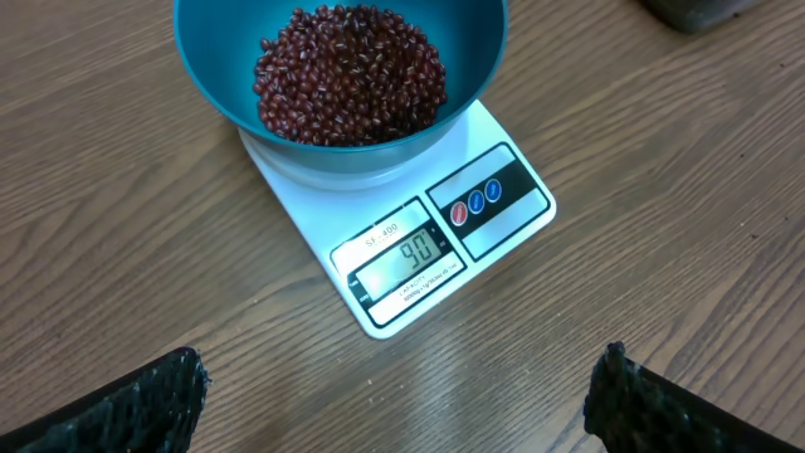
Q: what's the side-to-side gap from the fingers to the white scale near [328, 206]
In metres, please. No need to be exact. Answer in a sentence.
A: Lining my fingers up with the white scale near [328, 206] takes a sideways move of 0.05 metres left.
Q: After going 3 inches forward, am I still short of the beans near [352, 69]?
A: yes
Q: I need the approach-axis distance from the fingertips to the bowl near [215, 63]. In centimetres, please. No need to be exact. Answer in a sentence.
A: Only counting the approach direction, the bowl near [215, 63] is forward of the fingertip plane by 16 centimetres.
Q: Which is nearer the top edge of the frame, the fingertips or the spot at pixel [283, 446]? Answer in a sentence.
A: The fingertips are nearer the top of the frame than the spot at pixel [283, 446].
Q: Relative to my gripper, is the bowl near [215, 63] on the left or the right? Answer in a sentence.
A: In this image, the bowl near [215, 63] sits on the gripper's left.
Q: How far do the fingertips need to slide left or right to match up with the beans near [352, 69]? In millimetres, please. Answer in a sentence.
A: Lining my fingers up with the beans near [352, 69] takes a sideways move of 31 millimetres left.
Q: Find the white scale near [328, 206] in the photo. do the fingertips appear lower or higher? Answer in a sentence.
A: The fingertips are lower in the photo.
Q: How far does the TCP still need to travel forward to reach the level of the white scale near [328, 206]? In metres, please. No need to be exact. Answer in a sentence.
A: The white scale near [328, 206] lies ahead of the gripper tips, along the gripper axis, by 0.16 metres.
